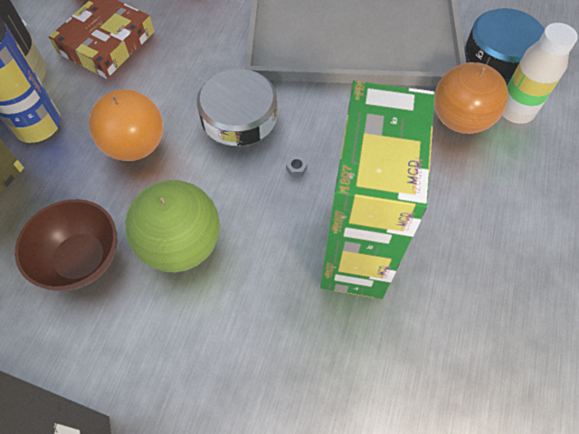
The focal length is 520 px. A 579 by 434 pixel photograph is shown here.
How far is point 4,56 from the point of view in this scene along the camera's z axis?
46.4cm

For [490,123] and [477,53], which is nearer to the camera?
[490,123]

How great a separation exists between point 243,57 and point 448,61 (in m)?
0.242

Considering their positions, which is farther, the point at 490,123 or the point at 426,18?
the point at 426,18

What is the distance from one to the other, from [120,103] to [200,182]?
0.355ft

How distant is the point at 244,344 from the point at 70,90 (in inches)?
14.16

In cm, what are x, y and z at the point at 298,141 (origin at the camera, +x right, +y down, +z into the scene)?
(1.0, -8.2, 56.3)

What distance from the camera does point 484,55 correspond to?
587 mm

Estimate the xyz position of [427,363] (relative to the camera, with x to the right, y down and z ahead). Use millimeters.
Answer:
(120, 128, 453)

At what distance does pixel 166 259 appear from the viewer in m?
0.441

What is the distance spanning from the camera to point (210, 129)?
0.545 metres

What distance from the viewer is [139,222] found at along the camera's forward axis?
437mm

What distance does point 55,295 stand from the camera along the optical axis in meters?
0.482

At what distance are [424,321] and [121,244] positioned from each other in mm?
295

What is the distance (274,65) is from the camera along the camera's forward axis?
611mm

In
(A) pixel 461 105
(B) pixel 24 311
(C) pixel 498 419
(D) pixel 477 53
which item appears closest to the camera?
(C) pixel 498 419

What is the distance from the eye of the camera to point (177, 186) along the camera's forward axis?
0.453m
